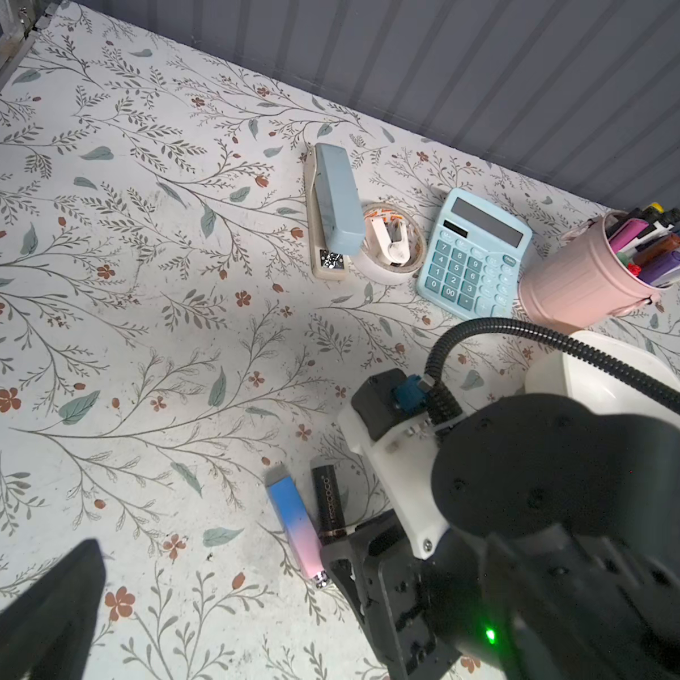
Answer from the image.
<question>If the screen darkens row by row starting at the top, which of the stapler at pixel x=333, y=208 or the gloss tube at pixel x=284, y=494 goes dark first?</question>
<answer>The stapler.</answer>
<question>After the wrist spins the camera half a turn around its viewing axis, where would the light blue calculator be relative to the gloss tube: right or left?</question>
<answer>Left.</answer>
<question>If the gripper always grabs whichever remaining object is closest to the camera, would it grab the light blue calculator earlier than the gloss tube?</question>
<answer>No.</answer>
<question>If pixel size alone were used to judge real size, would that method overestimate or underestimate the light blue calculator relative to the gloss tube?</question>
<answer>Underestimate.</answer>
<question>From the camera's view, which side of the gloss tube should I push, left or right, to slide it toward the light blue calculator?</question>
<answer>Left.</answer>
